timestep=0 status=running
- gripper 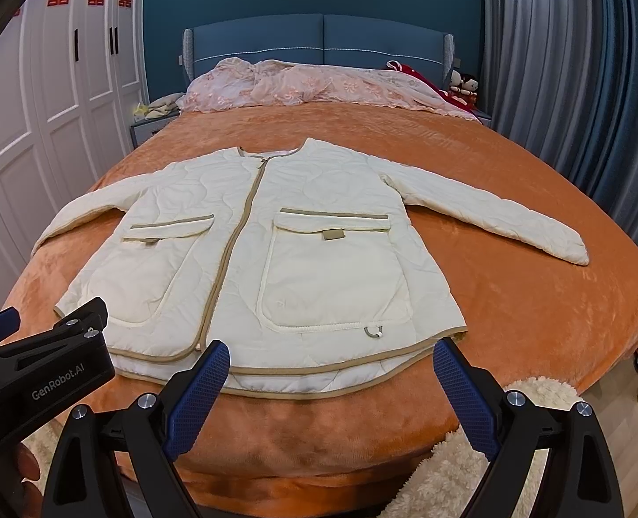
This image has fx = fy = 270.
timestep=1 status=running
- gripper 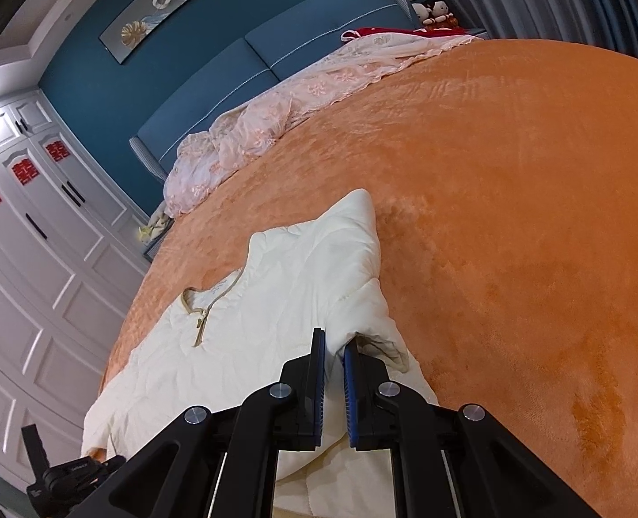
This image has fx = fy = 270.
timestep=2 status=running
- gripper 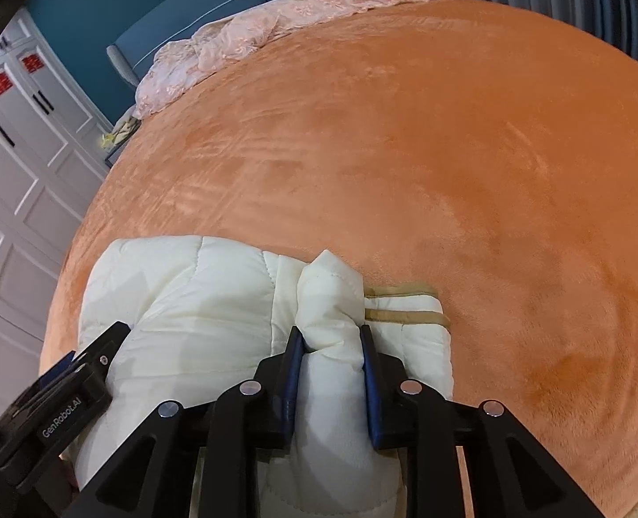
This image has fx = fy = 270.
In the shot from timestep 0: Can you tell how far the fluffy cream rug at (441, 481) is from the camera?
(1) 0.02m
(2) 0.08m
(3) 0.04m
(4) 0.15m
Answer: 4
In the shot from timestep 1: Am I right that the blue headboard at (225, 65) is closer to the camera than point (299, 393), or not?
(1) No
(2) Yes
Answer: 1
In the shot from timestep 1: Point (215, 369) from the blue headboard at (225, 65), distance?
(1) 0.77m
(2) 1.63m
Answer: 2
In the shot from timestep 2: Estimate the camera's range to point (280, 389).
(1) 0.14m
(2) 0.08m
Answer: 2
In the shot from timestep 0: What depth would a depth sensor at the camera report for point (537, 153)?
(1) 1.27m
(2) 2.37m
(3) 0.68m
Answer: 1
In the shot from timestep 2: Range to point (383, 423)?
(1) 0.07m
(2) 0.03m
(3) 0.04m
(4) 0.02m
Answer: 1
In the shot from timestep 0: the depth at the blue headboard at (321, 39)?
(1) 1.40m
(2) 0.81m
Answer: 1
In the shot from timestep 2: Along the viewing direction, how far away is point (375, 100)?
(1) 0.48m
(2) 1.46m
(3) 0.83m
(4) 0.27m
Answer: 4
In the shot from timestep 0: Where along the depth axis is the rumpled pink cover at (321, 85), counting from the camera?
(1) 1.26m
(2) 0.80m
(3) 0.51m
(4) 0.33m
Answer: 1
